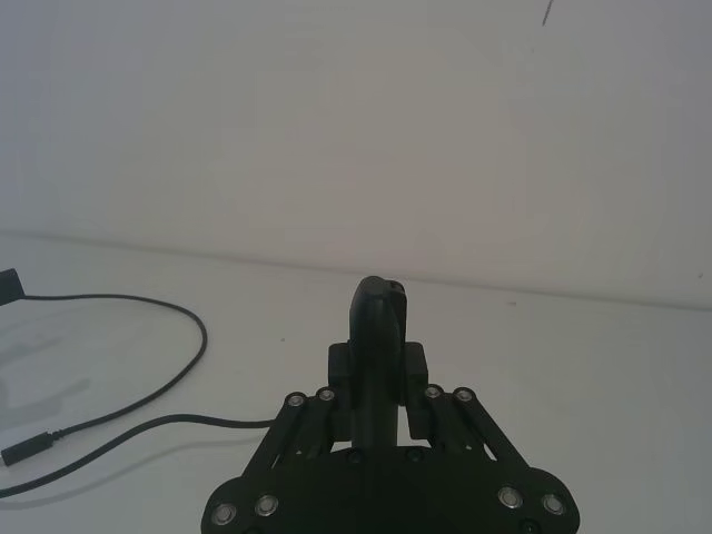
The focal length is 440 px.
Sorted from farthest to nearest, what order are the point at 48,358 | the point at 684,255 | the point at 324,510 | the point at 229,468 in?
1. the point at 684,255
2. the point at 48,358
3. the point at 229,468
4. the point at 324,510

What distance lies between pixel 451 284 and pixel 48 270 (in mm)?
555

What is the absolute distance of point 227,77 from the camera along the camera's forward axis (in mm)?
548

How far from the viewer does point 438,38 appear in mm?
489

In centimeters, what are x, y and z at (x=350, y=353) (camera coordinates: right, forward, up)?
(-0.2, 15.5, -3.1)

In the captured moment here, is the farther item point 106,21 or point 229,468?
point 106,21

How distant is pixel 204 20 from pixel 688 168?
59.7 cm

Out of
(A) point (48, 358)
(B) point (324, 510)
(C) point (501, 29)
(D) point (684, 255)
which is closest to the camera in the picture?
(B) point (324, 510)

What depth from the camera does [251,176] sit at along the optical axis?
59.9 cm

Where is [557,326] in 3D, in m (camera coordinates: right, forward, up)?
(0.234, 0.508, -0.070)

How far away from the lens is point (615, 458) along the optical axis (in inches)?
13.34

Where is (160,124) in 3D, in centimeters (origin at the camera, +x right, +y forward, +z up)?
(-26.5, 59.1, 19.3)

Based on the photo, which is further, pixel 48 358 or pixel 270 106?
pixel 270 106

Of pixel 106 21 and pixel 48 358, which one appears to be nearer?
pixel 48 358

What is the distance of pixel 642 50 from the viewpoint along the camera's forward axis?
18.21 inches

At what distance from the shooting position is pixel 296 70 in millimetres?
530

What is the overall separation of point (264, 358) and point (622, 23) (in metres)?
0.509

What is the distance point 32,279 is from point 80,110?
0.240 metres

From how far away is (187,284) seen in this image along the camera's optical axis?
0.575 metres

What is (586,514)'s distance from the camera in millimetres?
294

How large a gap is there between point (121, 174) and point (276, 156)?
0.242 meters

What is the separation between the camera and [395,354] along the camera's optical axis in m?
0.152

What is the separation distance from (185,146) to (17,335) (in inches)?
11.89
